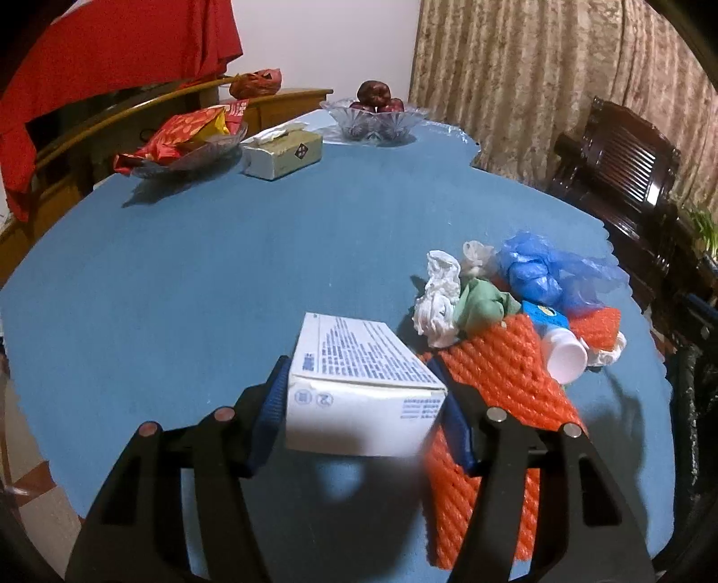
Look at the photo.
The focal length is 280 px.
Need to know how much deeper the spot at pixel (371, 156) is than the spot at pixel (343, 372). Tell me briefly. Something like 38 cm.
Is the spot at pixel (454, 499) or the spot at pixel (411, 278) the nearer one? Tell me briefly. That's the spot at pixel (454, 499).
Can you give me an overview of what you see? I am holding a white box with blue print above a large blue table. To the right is a pile of crumpled tissues, a blue plastic bag, a white container and orange padded material. Farther back are a tissue box, a dish of red packets and a clear bowl of dark red fruit, with patterned curtains and a dark wooden chair beyond.
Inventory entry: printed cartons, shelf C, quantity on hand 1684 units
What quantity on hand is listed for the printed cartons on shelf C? 1684 units
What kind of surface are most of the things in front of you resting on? A blue-covered table
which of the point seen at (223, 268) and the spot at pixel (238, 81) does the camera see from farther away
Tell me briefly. It's the spot at pixel (238, 81).
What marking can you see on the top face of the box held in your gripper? Lines of blue printed text
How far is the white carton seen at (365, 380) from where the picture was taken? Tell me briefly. About 9 cm from the camera.
